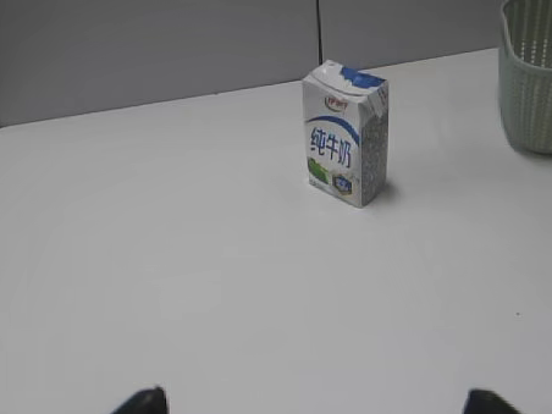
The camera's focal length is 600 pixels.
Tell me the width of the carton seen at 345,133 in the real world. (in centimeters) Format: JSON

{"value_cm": 6.9}

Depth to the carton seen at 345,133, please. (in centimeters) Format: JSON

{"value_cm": 46.9}

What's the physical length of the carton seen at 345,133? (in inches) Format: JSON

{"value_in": 4.2}

